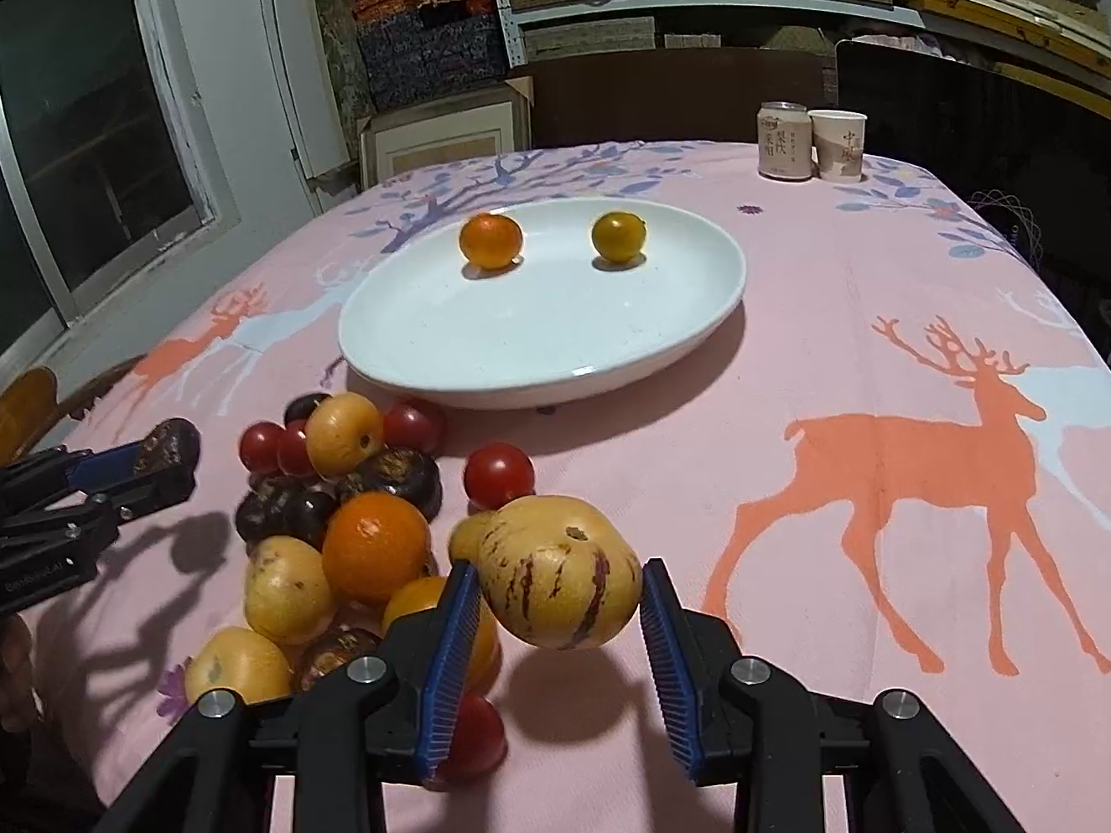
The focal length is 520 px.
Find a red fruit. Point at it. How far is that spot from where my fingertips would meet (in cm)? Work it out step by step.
Where the fingertips would meet: pixel (566, 585), depth ≈ 12.9 cm
Red fruit: pixel (499, 471), depth ≈ 20.3 cm
Forward = object depth - fingertip depth = 20.3 - 12.9 = 7.4 cm
Right of the fingertips ≈ -2.6 cm
Down from the fingertips ≈ -2.5 cm
Total distance = √(forward² + right² + down²) = √(7.4² + (-2.6)² + (-2.5)²) = 8.2 cm
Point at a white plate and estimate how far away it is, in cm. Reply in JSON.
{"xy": [559, 327], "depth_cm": 30.6}
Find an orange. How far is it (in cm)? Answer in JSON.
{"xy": [378, 543], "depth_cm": 16.5}
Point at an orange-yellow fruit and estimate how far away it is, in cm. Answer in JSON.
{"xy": [345, 429], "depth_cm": 22.3}
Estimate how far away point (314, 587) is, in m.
0.166
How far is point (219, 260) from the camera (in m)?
1.219
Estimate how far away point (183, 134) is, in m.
1.008
